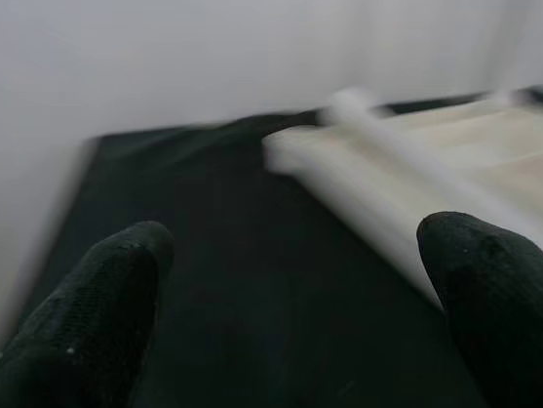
- The spot at (x=440, y=66) and the spot at (x=459, y=322): which one is nearer to the camera? Use a full sentence.
- In the comparison between the spot at (x=440, y=66) and the spot at (x=459, y=322), the closer to the camera is the spot at (x=459, y=322).
- distance from camera to the spot at (x=484, y=313)? Use a full sentence.
- By my estimate, the spot at (x=484, y=313) is 0.070m from the camera.
- Say the depth of the spot at (x=127, y=364). Use a full sentence.
- The distance between the camera and the spot at (x=127, y=364) comes out to 0.068m.
- Distance of the spot at (x=485, y=228) from camera < 0.2m? Reply YES or NO.
- YES
- Estimate the camera's range to the spot at (x=444, y=253). Use a full sentence.
- By my estimate, the spot at (x=444, y=253) is 0.085m from the camera.
